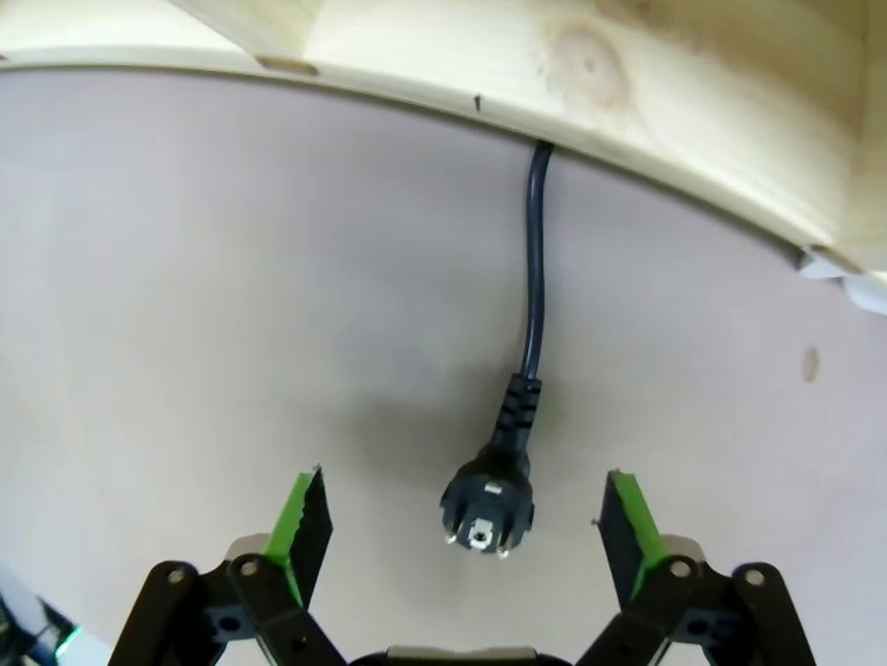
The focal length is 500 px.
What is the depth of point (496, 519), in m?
0.179
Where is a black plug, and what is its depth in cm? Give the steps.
Pixel: (488, 498)
Opposite edges: (477, 550), (519, 374)
Span in the image = √((519 - 477)² + (550 - 374)²) = 181 px
Real span ≈ 7.0 cm
Distance = focal length × real span / span in the image = 500 × 7.0 / 181 = 19.3 cm
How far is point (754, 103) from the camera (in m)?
0.112
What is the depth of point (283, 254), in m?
0.208
